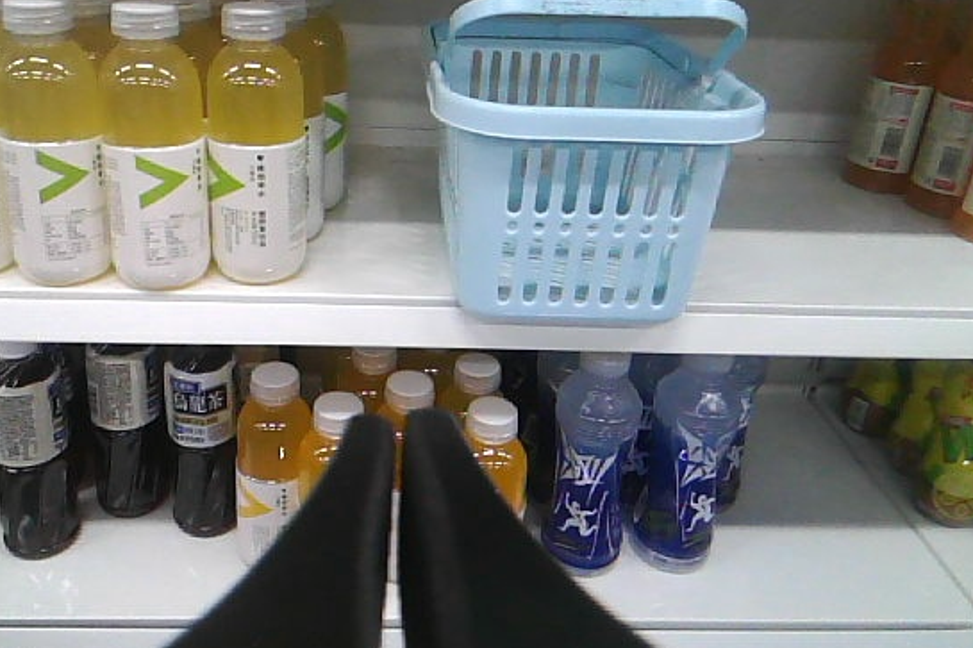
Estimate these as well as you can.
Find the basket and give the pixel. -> (584, 218)
